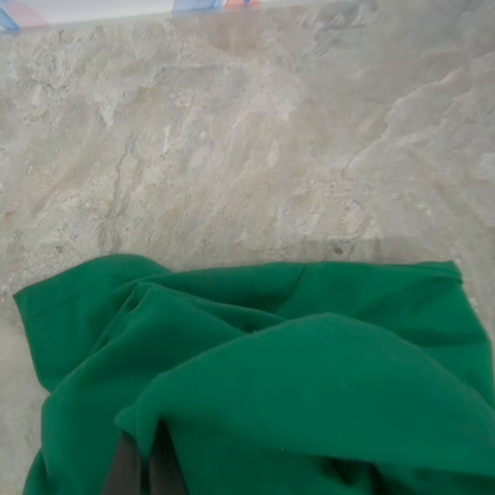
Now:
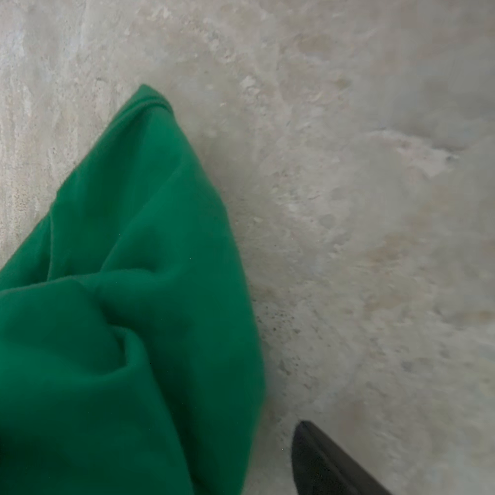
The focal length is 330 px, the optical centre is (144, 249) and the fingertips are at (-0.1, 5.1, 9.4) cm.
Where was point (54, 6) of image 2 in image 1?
[335, 120]
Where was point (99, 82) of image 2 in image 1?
[355, 204]
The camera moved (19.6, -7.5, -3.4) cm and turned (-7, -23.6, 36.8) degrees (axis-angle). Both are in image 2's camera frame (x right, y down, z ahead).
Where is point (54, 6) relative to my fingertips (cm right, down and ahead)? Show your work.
Same point in image 1: (335, 120)
Lens distortion: small
With the camera's turn undone = (335, 120) rotated by (7, 23.6, -36.8) degrees = (394, -172)
Shift in x = 394 − 54 = 340 px
Pixels from centre = 394 − 144 = 250 px
Depth = (focal length × move right − pixels from centre × move ahead) ÷ shift = (330 × 19.6 − 250 × (-3.4)) ÷ 340 = (6468 − (-850)) ÷ 340 = 7318 ÷ 340 = 21.5 cm
Right of the camera ≈ -5.8 cm
Down from the camera ≈ -14.9 cm
From the fingertips = (right, down, depth) − fingertips = (-5.8, -14.9, 21.5) − (-0.1, 5.1, 9.4) = (-5.7, -20.0, 12.1) cm
Would the fingertips close on that exact spot? no
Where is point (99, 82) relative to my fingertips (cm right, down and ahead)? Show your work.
Same point in image 1: (355, 204)
Lens distortion: small
With the camera's turn undone = (355, 204) rotated by (7, 23.6, -36.8) degrees = (505, -105)
Shift in x = 505 − 99 = 406 px
Pixels from centre = 505 − 144 = 361 px
Depth = (focal length × move right − pixels from centre × move ahead) ÷ shift = (330 × 19.6 − 361 × (-3.4)) ÷ 406 = (6468 − (-1227.4)) ÷ 406 = 7695.4 ÷ 406 = 19.0 cm
Right of the camera ≈ -2.6 cm
Down from the camera ≈ -9.0 cm
From the fingertips = (right, down, depth) − fingertips = (-2.6, -9.0, 19.0) − (-0.1, 5.1, 9.4) = (-2.5, -14.1, 9.6) cm
Would the fingertips close on that exact spot? no
